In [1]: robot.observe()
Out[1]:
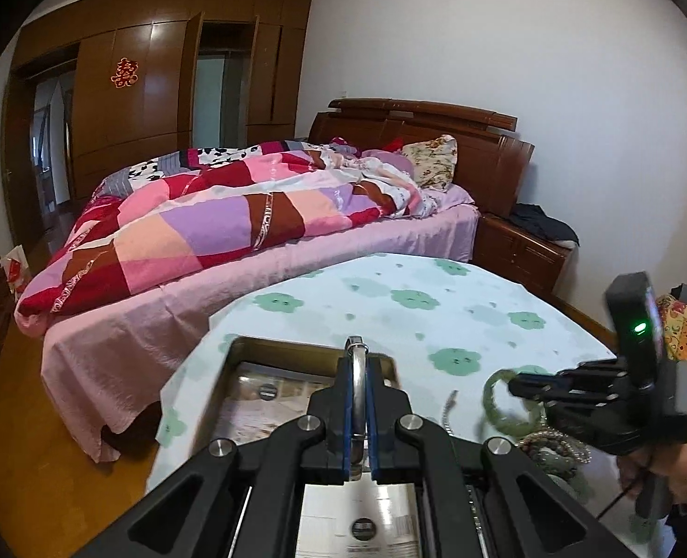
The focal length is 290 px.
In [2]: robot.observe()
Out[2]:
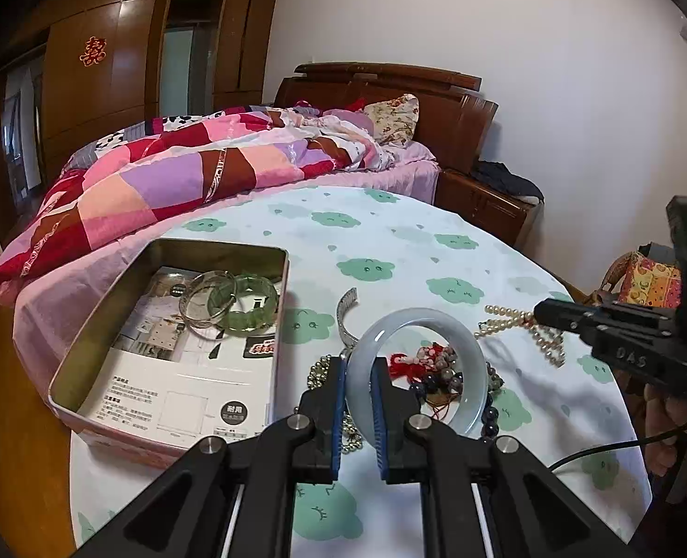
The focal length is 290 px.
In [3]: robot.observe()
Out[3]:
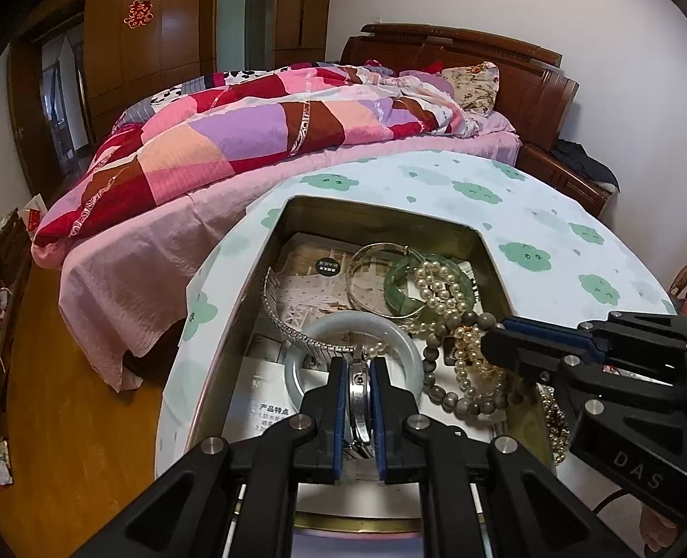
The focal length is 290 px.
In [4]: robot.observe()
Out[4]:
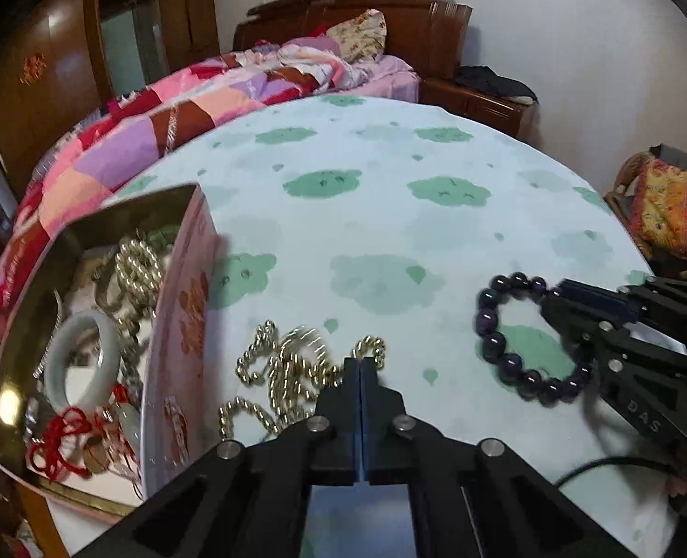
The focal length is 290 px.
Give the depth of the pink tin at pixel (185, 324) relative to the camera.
I'd say 12.2 cm.
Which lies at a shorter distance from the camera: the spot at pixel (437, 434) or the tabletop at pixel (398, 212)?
Closer: the spot at pixel (437, 434)
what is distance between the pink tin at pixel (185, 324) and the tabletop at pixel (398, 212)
Just about 15.8 cm.
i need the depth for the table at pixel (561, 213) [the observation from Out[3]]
I'd estimate 32.3 cm.
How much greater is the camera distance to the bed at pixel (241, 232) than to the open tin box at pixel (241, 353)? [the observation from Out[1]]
The bed at pixel (241, 232) sits 50.4 cm further back.
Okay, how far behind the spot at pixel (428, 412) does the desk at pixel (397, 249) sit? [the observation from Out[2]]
That's about 17.8 cm.
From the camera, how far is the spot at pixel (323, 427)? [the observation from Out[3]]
Estimated at 7.6 cm.
